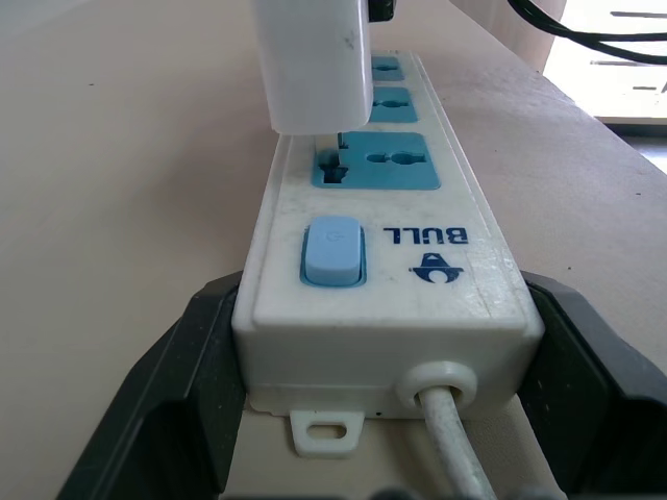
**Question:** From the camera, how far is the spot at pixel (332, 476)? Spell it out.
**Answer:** eight centimetres

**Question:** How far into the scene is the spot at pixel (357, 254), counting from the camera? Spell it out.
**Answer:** eight centimetres

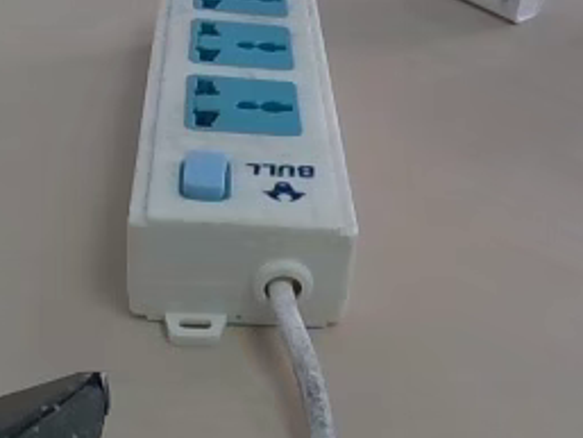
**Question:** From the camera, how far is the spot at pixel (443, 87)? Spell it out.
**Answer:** thirty-seven centimetres

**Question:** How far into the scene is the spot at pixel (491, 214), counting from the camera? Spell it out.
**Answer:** thirty centimetres

